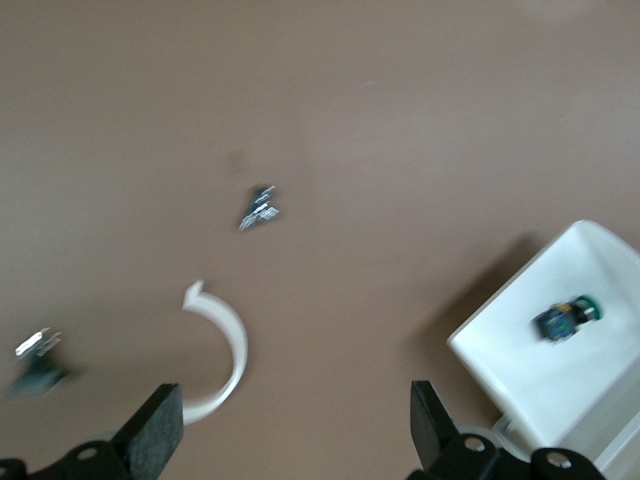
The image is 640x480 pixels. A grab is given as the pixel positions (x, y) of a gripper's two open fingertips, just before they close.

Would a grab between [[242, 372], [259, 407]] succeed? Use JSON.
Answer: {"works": false, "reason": "finger_hits_object"}

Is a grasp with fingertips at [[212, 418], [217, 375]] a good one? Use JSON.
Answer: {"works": true}

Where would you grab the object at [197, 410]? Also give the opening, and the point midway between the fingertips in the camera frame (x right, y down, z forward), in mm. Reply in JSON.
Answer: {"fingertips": [[227, 349], [253, 348]], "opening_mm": 35, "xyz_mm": [-113, 143, 529]}

